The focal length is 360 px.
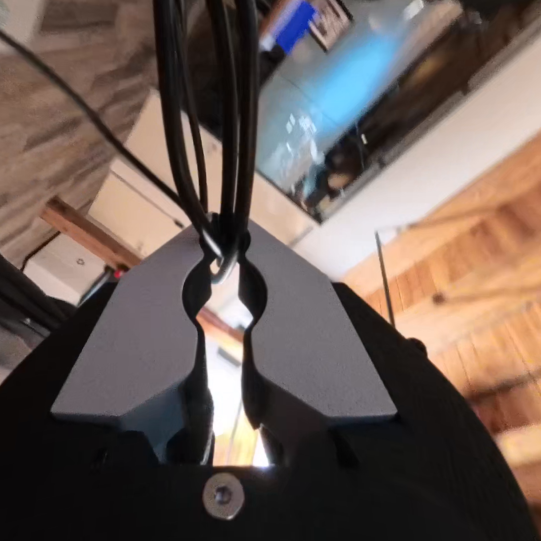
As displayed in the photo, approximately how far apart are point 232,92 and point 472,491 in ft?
0.32

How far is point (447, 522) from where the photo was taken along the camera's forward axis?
54mm

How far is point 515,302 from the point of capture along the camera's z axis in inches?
116.36

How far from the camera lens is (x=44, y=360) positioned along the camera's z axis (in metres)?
0.07

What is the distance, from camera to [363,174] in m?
3.94

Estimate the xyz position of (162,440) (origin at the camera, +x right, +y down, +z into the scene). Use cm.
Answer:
(-2.3, 3.4, 7.3)

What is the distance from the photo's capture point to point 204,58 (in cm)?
341.1

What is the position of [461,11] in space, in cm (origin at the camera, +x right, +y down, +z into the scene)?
(153.8, -216.4, 305.0)

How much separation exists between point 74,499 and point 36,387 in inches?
1.04

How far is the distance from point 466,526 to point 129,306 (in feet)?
0.24

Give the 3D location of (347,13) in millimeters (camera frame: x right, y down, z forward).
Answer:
(443, -1577, 2150)

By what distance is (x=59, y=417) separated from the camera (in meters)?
0.06

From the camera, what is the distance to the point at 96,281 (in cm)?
409.7

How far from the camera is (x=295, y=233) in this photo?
4.45 metres

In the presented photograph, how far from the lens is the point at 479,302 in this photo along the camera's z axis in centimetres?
301.2
